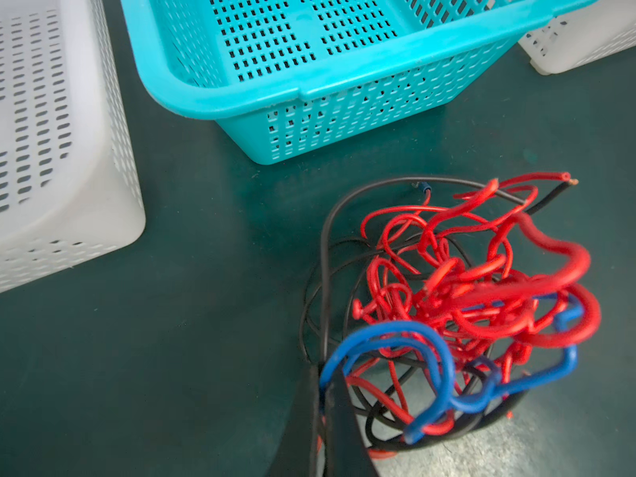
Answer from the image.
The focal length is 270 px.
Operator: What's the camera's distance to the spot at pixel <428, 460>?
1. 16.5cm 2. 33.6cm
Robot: 1
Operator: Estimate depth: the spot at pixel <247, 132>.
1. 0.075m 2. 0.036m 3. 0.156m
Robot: 3
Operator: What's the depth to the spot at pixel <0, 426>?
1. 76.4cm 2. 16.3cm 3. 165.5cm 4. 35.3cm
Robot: 2
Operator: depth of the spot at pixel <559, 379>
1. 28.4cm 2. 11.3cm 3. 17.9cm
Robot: 3
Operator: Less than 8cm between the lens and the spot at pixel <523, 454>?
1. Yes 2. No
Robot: 2
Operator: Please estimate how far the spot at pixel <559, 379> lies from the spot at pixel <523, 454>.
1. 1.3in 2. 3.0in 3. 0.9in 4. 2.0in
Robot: 4
